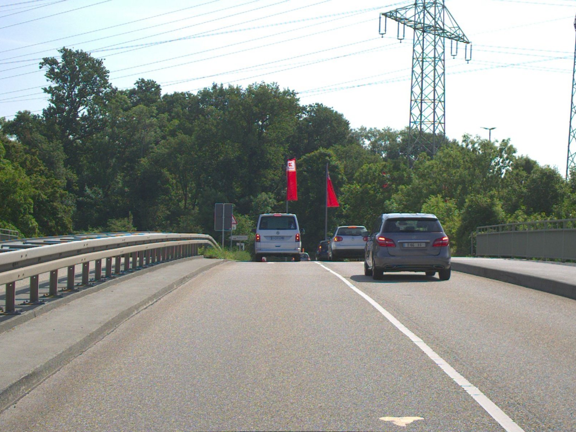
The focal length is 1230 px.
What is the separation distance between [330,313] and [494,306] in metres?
3.04

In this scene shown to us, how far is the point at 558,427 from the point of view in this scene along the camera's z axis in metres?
8.35

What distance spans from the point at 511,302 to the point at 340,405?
11269 millimetres

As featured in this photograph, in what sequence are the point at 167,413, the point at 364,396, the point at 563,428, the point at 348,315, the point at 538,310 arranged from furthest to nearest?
the point at 538,310 > the point at 348,315 > the point at 364,396 > the point at 167,413 > the point at 563,428

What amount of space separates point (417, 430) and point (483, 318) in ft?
28.7

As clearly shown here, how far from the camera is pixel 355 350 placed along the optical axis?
1284 centimetres

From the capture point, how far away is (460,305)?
63.6ft

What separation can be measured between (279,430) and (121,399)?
1.74m

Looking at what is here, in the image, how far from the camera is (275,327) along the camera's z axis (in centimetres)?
1523

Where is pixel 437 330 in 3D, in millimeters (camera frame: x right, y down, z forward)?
(1825, 1390, 15101)

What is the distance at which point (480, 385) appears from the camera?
10.3 metres

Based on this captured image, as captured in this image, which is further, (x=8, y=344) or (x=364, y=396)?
(x=8, y=344)

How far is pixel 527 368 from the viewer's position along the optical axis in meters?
11.5

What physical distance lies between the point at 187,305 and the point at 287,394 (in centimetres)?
911

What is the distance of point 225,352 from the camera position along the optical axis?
12.5 metres

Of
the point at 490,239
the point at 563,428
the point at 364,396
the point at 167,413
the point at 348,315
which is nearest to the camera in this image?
the point at 563,428

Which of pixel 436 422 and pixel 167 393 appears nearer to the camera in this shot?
pixel 436 422

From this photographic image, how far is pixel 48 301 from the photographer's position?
50.2 feet

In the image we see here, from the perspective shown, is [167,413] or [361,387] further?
[361,387]

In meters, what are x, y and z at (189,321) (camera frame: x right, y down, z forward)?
(-1.26, 1.34, 15.72)

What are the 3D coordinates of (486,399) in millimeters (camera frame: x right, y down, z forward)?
(1524, 1401, 9491)

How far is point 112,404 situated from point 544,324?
8.27m

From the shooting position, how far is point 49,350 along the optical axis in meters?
11.2
